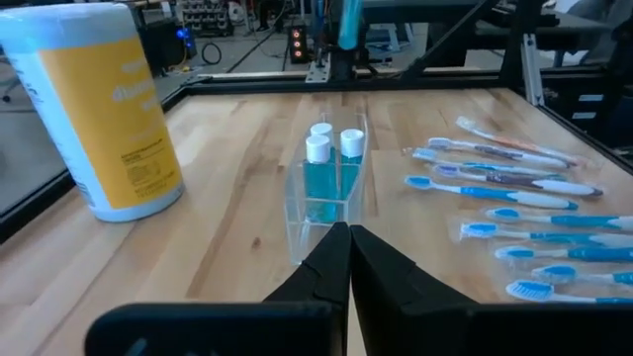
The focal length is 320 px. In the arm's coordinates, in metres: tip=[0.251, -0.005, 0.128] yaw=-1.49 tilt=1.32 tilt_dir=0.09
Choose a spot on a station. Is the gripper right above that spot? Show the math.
Station: at (332, 188)
Going straight down, the gripper lands: below the picture
Offset right in the picture: about -0.002 m
Offset up in the picture: about 0.192 m
Picture right, in the arm's axes = (cos(yaw), sin(yaw)) = (cos(-1.49), sin(-1.49)) = (0.081, -0.997)
Picture up, in the arm's axes = (-sin(yaw), cos(yaw)) = (0.997, 0.081)
Move = offset right * picture right + offset up * picture up = -0.002 * (0.081, -0.997) + 0.192 * (0.997, 0.081) = (0.191, 0.018) m
Target = tip + move = (0.251, -0.005) + (0.191, 0.018) = (0.442, 0.013) m
Length of the move = sqrt(0.191^2 + 0.018^2) = 0.192 m
Lined up (within 0.02 m)? 0.192 >= 0.02, so no
